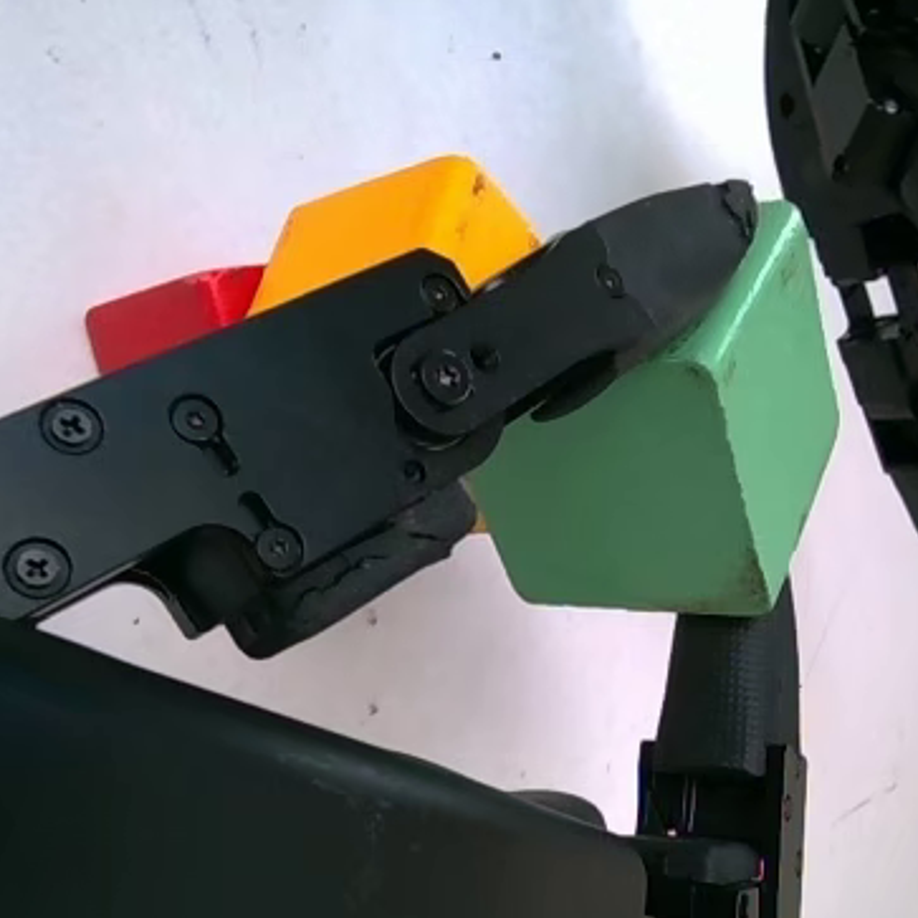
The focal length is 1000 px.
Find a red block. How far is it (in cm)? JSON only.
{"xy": [155, 319], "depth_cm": 19.1}
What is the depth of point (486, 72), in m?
0.323
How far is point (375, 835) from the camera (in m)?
0.069
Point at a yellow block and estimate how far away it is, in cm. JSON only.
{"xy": [441, 206], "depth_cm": 16.5}
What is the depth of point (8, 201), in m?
0.197
